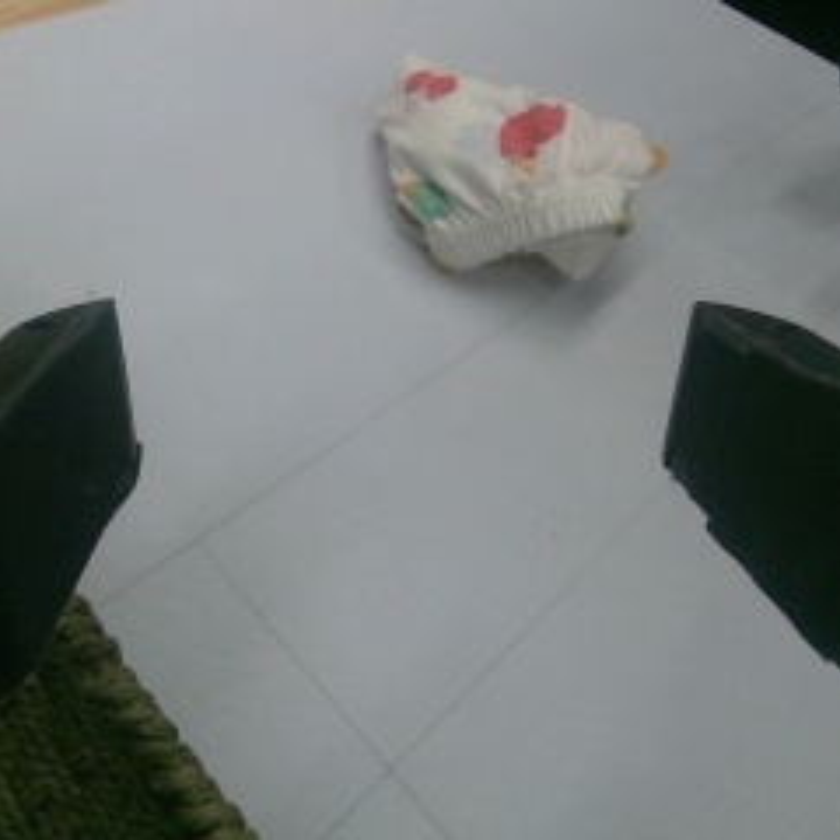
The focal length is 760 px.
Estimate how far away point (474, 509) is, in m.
0.27
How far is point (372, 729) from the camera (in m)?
0.22
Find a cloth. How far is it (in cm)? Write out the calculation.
Location: (519, 173)
Endpoints: (385, 149), (631, 220)
Size in pixels = √((631 - 385)² + (220 - 149)²) = 256 px
True size ≈ 11.4 cm
Depth = focal length · true size / size in pixels = 760 · 11.4 / 256 = 33.8 cm
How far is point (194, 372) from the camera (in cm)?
28.4
